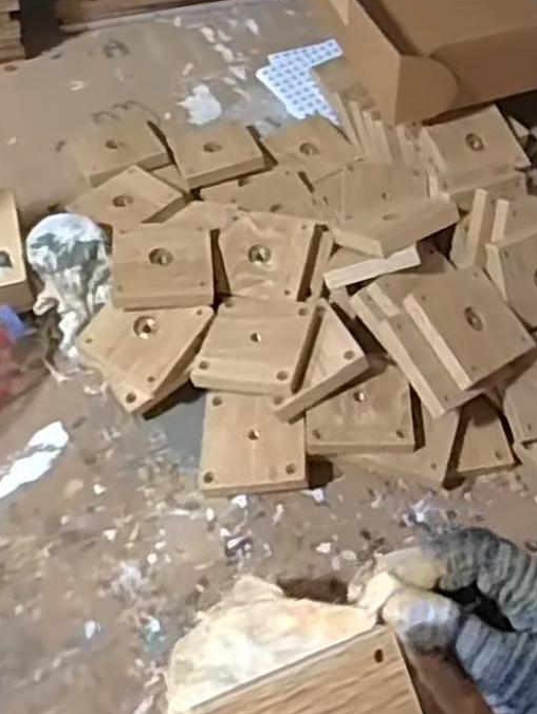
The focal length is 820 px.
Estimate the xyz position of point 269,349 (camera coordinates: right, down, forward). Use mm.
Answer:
(2, -9, 657)

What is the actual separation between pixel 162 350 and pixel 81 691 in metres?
0.24

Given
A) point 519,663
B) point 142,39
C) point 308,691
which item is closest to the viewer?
point 308,691

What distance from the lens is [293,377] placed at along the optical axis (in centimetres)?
64.1

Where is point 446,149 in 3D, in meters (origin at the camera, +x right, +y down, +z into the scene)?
(0.169, -0.196, 0.743)

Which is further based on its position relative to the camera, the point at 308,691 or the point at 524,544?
the point at 524,544

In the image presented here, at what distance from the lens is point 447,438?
66.2cm

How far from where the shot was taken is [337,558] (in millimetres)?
643

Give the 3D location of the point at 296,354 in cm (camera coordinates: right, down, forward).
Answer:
(2.3, -0.5, 64.6)

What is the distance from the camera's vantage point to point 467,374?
621 mm

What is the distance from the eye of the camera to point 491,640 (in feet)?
1.25

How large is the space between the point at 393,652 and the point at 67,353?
45.9 centimetres

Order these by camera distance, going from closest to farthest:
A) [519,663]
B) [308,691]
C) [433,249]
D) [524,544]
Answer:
[308,691], [519,663], [524,544], [433,249]

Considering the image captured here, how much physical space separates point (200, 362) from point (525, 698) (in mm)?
369

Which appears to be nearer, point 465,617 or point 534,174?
point 465,617

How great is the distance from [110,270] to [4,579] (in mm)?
241

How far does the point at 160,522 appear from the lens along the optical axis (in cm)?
66.1

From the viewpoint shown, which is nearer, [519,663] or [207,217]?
[519,663]

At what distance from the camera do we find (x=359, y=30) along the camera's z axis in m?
0.71

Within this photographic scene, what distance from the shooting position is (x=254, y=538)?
65.3 cm

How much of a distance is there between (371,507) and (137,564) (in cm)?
17.8

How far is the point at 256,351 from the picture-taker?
65.9cm

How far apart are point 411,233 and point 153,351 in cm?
23.5
